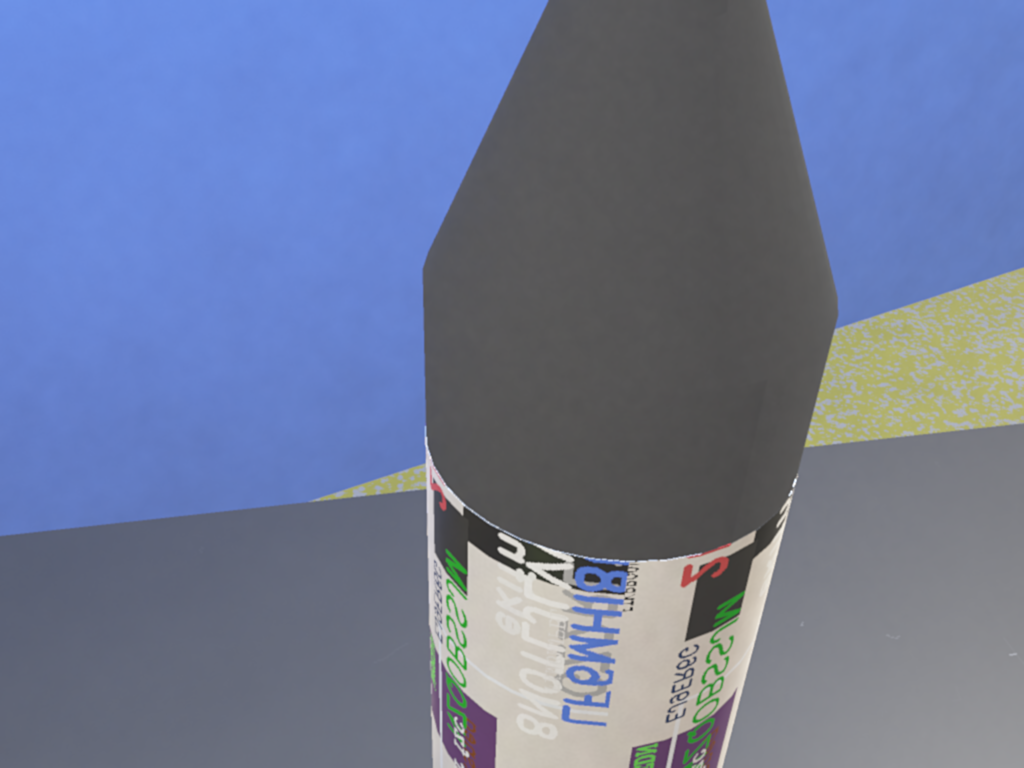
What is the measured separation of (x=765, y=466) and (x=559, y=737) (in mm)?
75

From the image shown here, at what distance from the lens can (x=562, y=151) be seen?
15.0 cm

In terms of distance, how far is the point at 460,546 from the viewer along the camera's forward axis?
19.2 centimetres

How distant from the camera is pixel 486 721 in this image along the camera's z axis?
213 mm

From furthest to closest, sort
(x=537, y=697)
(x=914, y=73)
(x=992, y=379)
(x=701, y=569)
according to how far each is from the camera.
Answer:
1. (x=914, y=73)
2. (x=992, y=379)
3. (x=537, y=697)
4. (x=701, y=569)

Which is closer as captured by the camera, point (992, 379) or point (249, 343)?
point (992, 379)

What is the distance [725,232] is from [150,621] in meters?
0.278

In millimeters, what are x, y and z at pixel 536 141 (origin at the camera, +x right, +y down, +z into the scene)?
(4, -37, 153)

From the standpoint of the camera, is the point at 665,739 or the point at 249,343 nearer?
the point at 665,739

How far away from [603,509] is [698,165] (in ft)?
0.192

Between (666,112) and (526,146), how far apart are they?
2.3 centimetres

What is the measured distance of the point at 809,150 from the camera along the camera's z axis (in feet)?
2.822

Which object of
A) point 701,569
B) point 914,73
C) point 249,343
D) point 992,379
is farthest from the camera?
point 914,73

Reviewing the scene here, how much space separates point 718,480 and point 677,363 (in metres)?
0.026

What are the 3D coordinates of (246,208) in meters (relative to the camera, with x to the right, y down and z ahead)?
(-0.167, -0.110, 0.627)

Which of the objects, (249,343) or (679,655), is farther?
(249,343)

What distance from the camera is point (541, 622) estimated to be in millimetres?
187

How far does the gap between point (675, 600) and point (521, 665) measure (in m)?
0.035

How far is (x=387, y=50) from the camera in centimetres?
61.9

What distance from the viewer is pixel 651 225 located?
14.8 cm

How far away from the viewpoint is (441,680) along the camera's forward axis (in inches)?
8.92

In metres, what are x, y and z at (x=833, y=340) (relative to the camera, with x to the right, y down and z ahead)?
(0.169, -0.023, 0.522)

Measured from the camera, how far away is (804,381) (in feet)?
0.547
